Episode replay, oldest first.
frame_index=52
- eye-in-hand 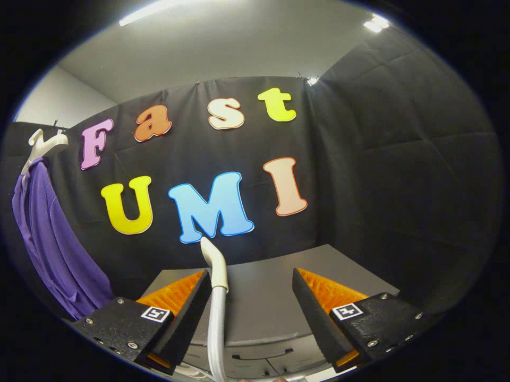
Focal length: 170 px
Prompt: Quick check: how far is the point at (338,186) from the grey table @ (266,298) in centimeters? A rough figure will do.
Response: Close to 66 cm.

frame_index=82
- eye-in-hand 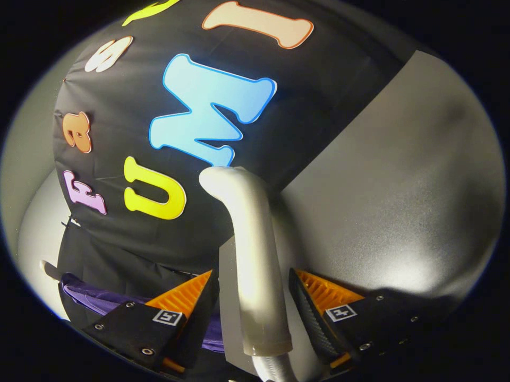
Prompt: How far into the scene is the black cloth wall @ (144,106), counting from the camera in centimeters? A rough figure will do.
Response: Looks like 37 cm.

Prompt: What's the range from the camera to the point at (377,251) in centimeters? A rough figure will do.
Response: 9 cm or so.

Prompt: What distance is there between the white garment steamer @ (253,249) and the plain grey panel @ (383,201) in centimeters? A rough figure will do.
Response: That's roughly 11 cm.

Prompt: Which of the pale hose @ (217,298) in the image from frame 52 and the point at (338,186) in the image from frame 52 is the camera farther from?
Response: The farther one is the point at (338,186) in the image from frame 52.

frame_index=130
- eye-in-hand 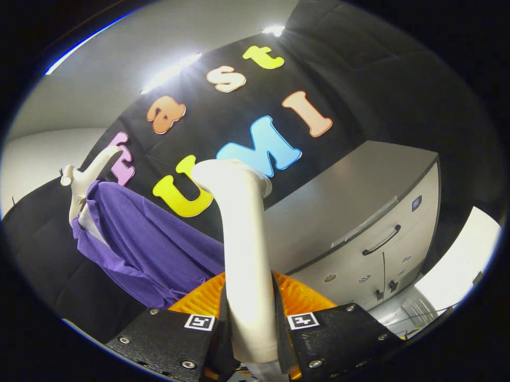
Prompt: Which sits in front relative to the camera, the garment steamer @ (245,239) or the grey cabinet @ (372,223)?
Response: The garment steamer is nearer the lens.

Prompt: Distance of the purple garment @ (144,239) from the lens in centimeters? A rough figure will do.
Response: The purple garment @ (144,239) sits about 31 cm away.

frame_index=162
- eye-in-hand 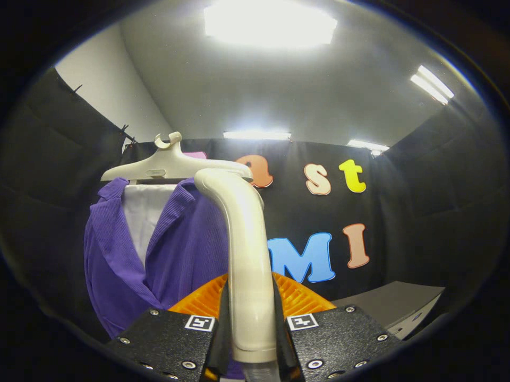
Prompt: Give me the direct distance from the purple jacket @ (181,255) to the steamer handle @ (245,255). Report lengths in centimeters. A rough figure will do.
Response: Straight line: 17 cm.

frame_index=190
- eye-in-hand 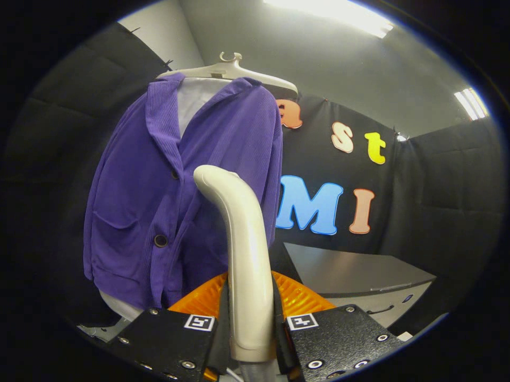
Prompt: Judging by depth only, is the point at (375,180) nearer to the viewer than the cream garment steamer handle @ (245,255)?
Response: No

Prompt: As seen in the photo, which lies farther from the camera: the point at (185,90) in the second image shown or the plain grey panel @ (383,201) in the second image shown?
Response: The point at (185,90) in the second image shown.

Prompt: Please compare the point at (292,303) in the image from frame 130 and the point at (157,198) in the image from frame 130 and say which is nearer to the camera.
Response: That would be the point at (292,303) in the image from frame 130.

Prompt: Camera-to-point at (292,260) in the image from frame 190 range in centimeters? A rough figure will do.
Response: The point at (292,260) in the image from frame 190 sits about 37 cm away.

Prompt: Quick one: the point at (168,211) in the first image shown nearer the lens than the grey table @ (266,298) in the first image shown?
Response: No

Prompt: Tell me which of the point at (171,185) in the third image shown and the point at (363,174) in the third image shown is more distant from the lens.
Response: That would be the point at (171,185) in the third image shown.

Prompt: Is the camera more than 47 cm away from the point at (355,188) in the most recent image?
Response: Yes

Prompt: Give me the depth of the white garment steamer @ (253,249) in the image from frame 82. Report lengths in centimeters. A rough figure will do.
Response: The white garment steamer @ (253,249) in the image from frame 82 sits about 13 cm away.

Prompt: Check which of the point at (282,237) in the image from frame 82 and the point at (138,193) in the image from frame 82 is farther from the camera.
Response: the point at (138,193) in the image from frame 82

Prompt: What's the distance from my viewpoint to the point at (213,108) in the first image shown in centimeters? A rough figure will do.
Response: About 79 cm from the camera.

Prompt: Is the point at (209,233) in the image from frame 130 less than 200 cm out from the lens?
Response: Yes

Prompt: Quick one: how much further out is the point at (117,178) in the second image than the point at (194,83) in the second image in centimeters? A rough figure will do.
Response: Around 21 cm deeper.

